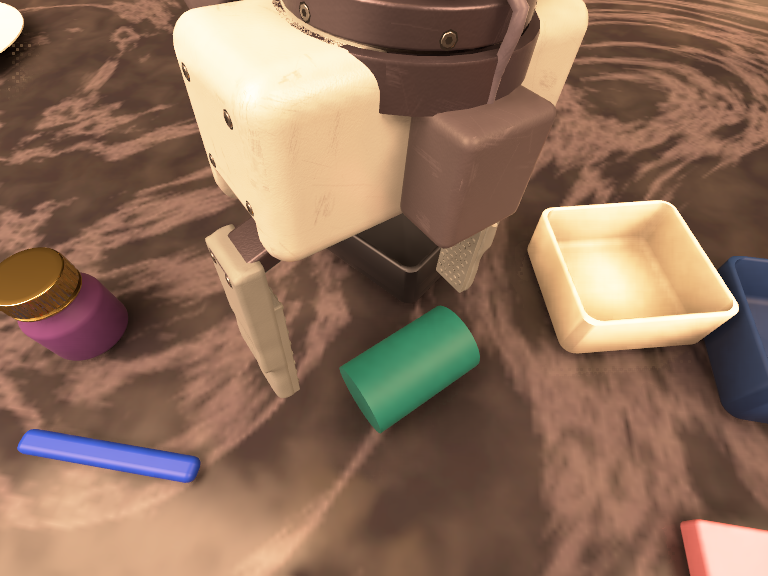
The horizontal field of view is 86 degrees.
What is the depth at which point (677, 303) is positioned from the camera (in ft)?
1.00

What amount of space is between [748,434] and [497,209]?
26.4cm

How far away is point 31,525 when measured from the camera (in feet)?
0.78

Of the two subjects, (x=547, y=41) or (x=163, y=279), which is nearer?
(x=547, y=41)

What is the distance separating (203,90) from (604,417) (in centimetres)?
28.0

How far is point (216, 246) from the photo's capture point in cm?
13.0

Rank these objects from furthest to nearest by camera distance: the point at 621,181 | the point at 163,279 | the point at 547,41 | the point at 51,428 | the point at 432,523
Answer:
the point at 621,181
the point at 163,279
the point at 51,428
the point at 432,523
the point at 547,41

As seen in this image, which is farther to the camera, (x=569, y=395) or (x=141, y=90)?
(x=141, y=90)

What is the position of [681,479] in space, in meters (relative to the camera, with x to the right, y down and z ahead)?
(0.175, 0.113, 0.244)

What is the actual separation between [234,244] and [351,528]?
183 mm

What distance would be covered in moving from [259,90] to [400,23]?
31mm

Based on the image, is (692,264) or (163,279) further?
(163,279)

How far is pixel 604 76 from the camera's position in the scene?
0.48 metres

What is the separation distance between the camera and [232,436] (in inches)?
10.31

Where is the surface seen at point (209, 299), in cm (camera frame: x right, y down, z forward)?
(-13.4, 0.9, 31.9)

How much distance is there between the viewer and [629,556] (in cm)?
22.4

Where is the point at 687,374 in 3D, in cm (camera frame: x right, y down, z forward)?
(20.5, 5.8, 28.0)

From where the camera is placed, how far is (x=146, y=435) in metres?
0.26

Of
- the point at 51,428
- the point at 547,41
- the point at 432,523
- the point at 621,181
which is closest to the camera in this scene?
the point at 547,41

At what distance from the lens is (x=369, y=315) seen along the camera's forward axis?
1.014 feet

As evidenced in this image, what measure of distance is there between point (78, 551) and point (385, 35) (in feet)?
0.97

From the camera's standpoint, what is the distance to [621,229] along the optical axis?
1.079ft

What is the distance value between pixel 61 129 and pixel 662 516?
618 millimetres
